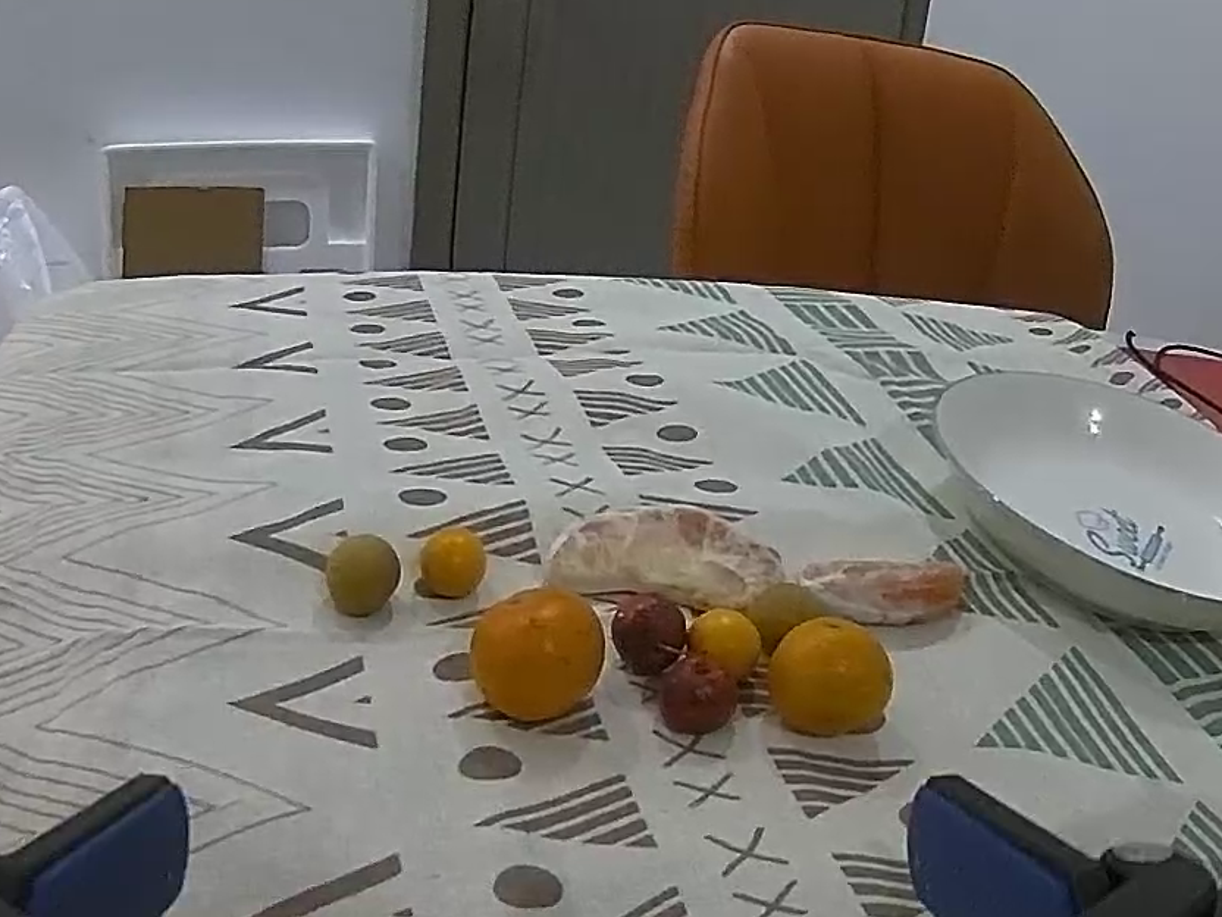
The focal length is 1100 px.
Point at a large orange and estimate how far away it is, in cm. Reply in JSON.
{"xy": [538, 653], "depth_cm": 32.0}
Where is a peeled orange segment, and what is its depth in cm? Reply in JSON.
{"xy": [883, 588], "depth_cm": 38.4}
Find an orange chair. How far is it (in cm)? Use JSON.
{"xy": [883, 175], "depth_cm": 95.2}
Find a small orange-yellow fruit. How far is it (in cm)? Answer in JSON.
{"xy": [450, 560], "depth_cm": 37.7}
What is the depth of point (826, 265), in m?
0.94
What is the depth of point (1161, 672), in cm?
38.1
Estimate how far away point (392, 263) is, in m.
1.83
